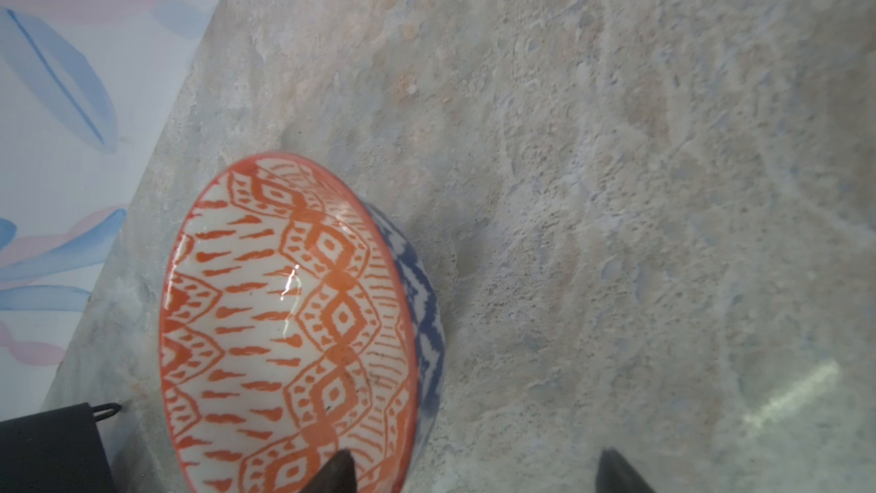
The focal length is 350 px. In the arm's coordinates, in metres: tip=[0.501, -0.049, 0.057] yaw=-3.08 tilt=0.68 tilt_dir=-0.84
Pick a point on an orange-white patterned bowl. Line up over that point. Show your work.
Orange-white patterned bowl: at (291, 362)
Where the gripper would land: (520, 421)
Error right in the picture ≈ -0.100 m
Error up in the picture ≈ 0.016 m
Picture right, in the arm's axes = (cos(yaw), sin(yaw)) = (cos(-3.08), sin(-3.08)) = (-0.998, -0.062)
Picture up, in the arm's axes = (-sin(yaw), cos(yaw)) = (0.062, -0.998)
Move = error right × picture right + error up × picture up = -0.100 × (-0.998, -0.062) + 0.016 × (0.062, -0.998) = (0.101, -0.010) m
New position = tip + move = (0.501, -0.049) + (0.101, -0.010) = (0.602, -0.059) m
Distance to move = √(0.101² + (-0.010)²) = 0.101 m
Lined up to begin with (within 0.02 m)? 0.101 ≥ 0.02, so no
